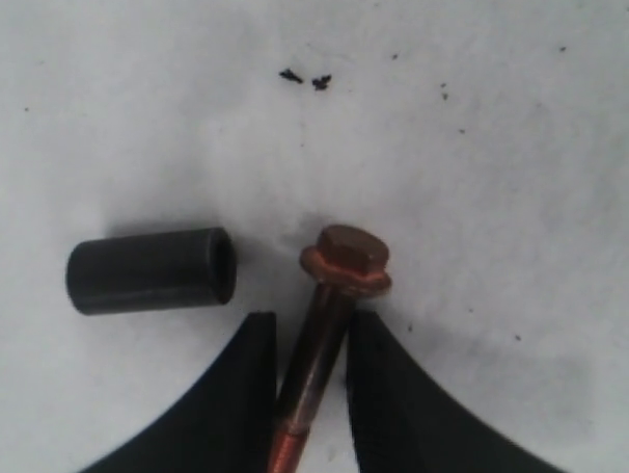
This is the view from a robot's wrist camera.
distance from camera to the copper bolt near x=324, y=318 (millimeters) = 106
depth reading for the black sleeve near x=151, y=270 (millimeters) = 107
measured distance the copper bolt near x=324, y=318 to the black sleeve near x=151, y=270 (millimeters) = 37
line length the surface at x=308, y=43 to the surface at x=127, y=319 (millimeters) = 77
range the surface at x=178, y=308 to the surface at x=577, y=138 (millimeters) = 92
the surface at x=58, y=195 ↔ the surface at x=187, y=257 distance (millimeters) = 39
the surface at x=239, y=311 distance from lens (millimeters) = 121
